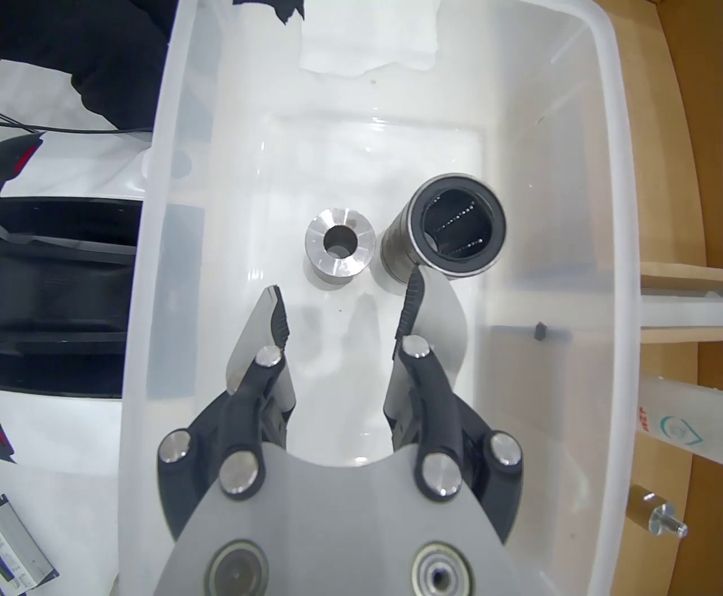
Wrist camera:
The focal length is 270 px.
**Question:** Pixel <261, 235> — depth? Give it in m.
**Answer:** 0.191 meters

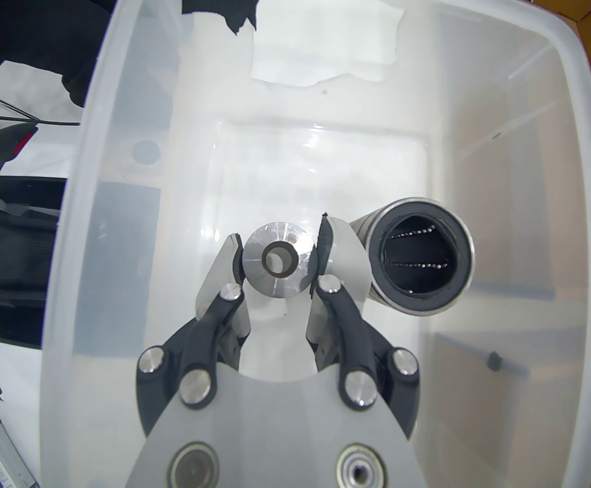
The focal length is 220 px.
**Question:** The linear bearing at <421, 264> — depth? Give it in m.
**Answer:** 0.116 meters

